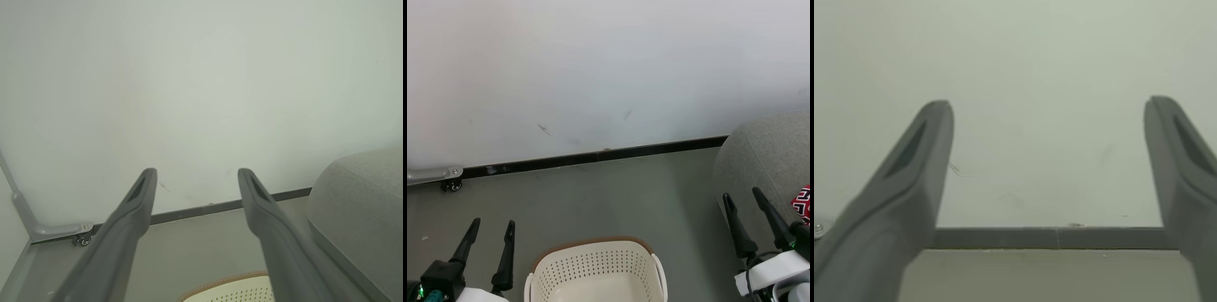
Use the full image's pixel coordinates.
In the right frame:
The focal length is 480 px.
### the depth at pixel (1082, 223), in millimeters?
~917 mm

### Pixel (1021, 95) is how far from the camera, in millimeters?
~812 mm

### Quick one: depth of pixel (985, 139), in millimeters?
~873 mm

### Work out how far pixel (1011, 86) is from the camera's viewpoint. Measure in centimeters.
~80.9 cm

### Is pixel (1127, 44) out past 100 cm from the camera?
No

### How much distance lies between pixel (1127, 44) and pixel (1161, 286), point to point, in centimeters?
~41.6 cm

